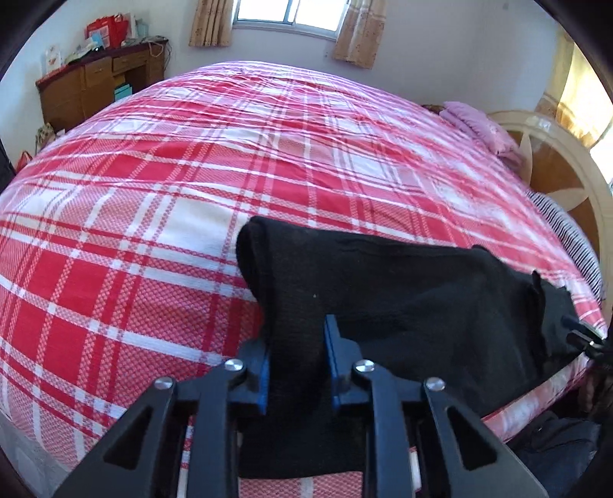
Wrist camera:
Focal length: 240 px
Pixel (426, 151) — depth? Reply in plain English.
The depth is 0.389 metres.
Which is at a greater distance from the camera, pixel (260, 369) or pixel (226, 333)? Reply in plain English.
That's pixel (226, 333).
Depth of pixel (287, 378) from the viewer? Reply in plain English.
The depth is 0.092 metres.
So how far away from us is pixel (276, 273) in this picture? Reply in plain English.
Looks like 0.111 metres.
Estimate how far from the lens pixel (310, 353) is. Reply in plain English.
Approximately 0.098 metres.
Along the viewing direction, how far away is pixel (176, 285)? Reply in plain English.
0.111 metres.
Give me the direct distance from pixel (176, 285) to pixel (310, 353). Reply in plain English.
That's roughly 0.076 metres.
